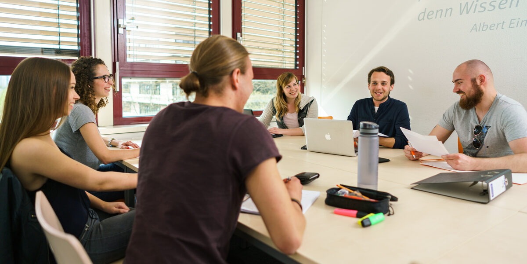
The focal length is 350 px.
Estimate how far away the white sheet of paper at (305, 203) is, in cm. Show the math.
Edges: (241, 203), (314, 201)
True size ~ 27.2 cm
Apparent size = sqrt((314 - 241)**2 + (203 - 201)**2) = 73 px
Distance = focal length * true size / apparent size = 350 * 27.2 / 73 = 130.4 cm
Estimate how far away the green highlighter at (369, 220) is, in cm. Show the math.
Edges: (358, 224), (383, 214)
True size ~ 8.7 cm
Apparent size = sqrt((383 - 358)**2 + (224 - 214)**2) = 27 px
Distance = focal length * true size / apparent size = 350 * 8.7 / 27 = 112.8 cm
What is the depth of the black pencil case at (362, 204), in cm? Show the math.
Edges: (326, 193), (390, 204)
True size ~ 23.1 cm
Apparent size = sqrt((390 - 326)**2 + (204 - 193)**2) = 65 px
Distance = focal length * true size / apparent size = 350 * 23.1 / 65 = 124.4 cm
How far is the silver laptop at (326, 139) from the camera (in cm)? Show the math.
Edges: (305, 136), (353, 136)
True size ~ 31.9 cm
Apparent size = 353 - 305 = 48 px
Distance = focal length * true size / apparent size = 350 * 31.9 / 48 = 232.6 cm
